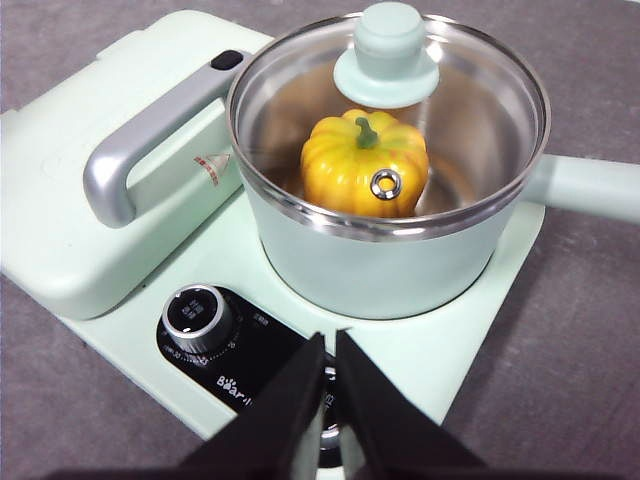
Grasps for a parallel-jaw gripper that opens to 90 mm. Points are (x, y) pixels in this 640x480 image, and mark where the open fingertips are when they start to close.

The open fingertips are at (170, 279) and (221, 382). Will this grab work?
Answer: Yes

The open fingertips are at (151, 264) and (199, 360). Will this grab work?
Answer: No

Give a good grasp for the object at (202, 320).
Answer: [[196, 267], [206, 389]]

